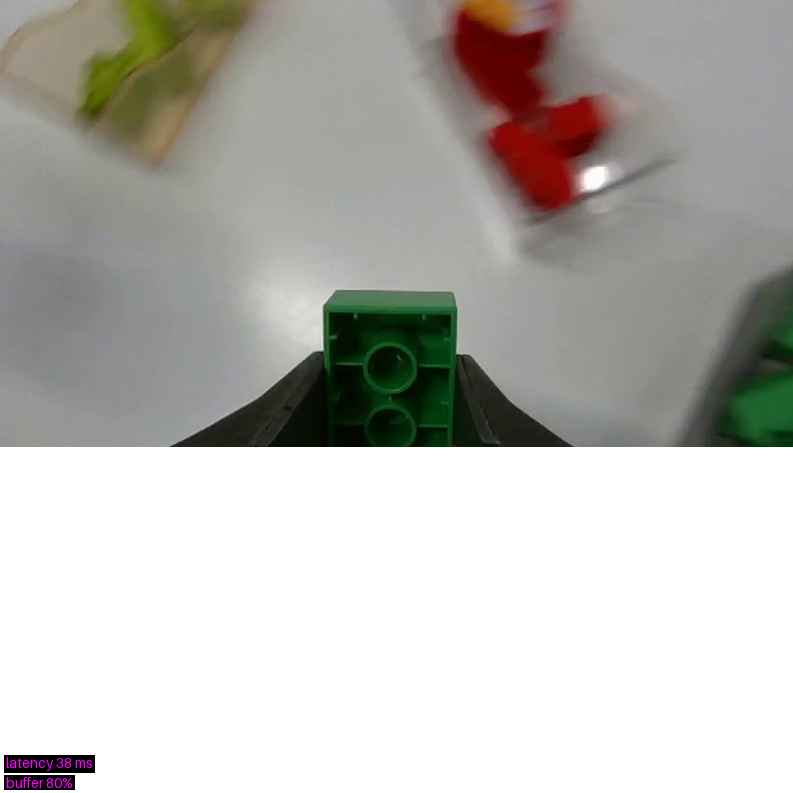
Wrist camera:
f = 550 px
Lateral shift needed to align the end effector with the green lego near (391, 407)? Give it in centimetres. right by 0.1 centimetres
